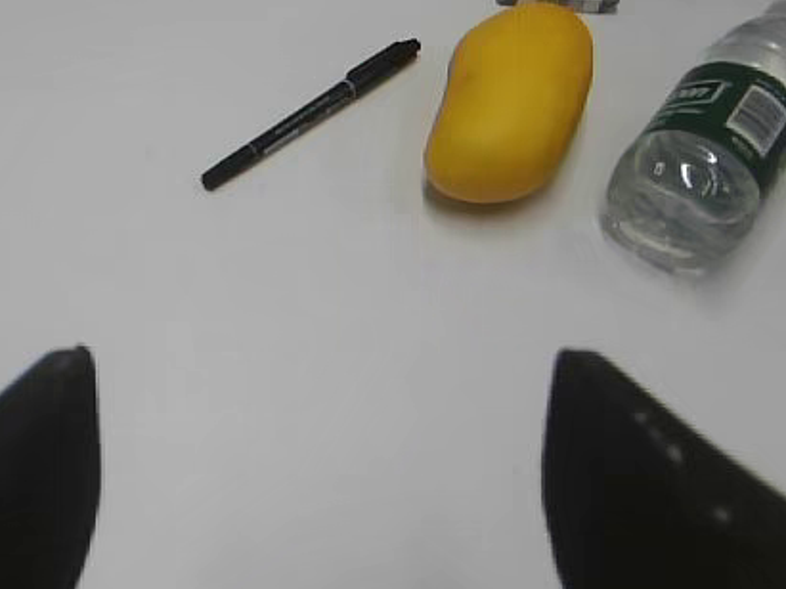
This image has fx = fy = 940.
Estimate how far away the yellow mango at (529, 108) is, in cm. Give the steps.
Physical size ≈ 6.1 cm
Opposite edges: (446, 85), (578, 122)
Apparent size = √((578 − 446)² + (122 − 85)²) = 137 px
Depth = focal length × physical size ÷ apparent size = 940 × 6.1 ÷ 137 = 41.9 cm
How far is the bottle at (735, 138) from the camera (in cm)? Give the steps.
Physical size ≈ 5.5 cm
Opposite edges: (673, 91), (778, 171)
Apparent size = √((778 − 673)² + (171 − 91)²) = 132 px
Depth = focal length × physical size ÷ apparent size = 940 × 5.5 ÷ 132 = 39.2 cm
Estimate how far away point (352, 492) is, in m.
0.353
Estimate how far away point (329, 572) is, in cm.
33.6
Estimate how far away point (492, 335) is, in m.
0.395
